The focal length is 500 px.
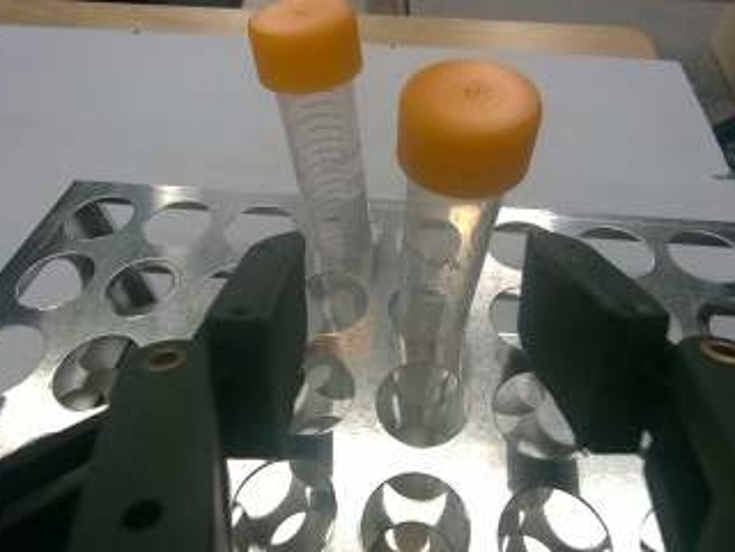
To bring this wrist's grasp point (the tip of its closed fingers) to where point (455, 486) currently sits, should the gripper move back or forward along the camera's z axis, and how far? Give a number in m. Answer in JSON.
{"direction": "back", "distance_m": 0.024}

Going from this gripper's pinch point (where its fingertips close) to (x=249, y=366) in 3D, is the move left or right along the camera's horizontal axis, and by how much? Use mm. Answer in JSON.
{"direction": "left", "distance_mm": 29}

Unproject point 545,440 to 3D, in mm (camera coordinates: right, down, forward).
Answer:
(33, 31, 92)

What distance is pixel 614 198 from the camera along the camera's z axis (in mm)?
245

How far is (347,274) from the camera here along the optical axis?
0.392ft

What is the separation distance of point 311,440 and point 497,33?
1.360ft

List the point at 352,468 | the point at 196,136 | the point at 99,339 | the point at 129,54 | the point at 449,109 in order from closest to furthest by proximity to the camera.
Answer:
the point at 449,109, the point at 352,468, the point at 99,339, the point at 196,136, the point at 129,54

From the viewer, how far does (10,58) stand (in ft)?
1.212

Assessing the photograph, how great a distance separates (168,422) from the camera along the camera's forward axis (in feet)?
0.192

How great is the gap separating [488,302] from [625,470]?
0.043m

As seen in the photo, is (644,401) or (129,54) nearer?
(644,401)

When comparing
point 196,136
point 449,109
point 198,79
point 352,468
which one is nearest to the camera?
point 449,109

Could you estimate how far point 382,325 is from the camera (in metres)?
0.112

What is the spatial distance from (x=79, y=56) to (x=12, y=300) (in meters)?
0.322

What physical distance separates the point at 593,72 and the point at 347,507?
0.334 metres

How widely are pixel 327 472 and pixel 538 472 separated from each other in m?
0.038

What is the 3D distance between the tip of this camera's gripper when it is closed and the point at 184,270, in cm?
5.9

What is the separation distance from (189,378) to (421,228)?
4.4 cm

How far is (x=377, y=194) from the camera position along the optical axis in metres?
0.255

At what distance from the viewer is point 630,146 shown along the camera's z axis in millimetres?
273

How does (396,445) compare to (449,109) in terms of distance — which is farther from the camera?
(396,445)

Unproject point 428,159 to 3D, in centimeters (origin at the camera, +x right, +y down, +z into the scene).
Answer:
(0.9, -1.7, 7.2)

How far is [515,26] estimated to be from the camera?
1.381 ft

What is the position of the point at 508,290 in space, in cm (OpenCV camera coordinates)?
(3.1, 0.3, 10.8)

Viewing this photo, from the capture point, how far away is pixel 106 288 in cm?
12.3

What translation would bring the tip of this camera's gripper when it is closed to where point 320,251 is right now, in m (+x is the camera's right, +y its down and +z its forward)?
(-0.022, -0.012, 0.006)

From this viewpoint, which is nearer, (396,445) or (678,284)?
(396,445)
